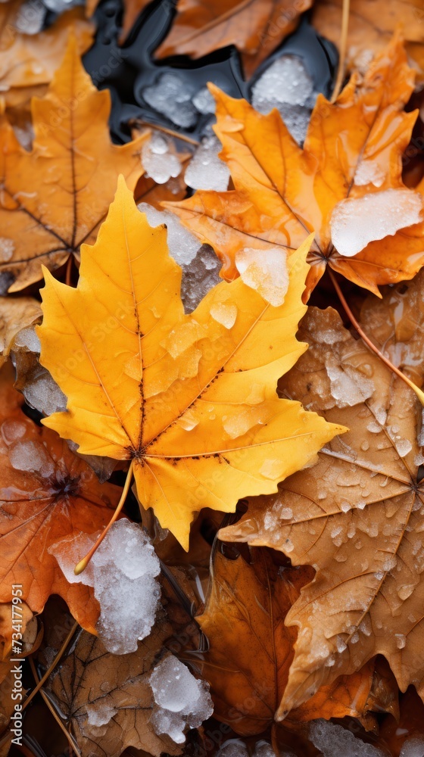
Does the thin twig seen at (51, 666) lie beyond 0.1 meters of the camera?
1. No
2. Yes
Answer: 2
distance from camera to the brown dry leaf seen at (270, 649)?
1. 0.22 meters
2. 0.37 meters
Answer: 1
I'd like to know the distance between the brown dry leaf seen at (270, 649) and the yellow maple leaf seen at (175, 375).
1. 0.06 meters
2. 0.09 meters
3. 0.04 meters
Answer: 2
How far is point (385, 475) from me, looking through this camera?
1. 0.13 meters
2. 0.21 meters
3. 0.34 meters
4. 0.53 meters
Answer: 2
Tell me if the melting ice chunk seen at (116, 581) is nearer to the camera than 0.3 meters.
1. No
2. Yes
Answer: 2
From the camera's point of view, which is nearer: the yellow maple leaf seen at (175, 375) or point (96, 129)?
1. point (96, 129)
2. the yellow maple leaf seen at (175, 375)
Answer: 2
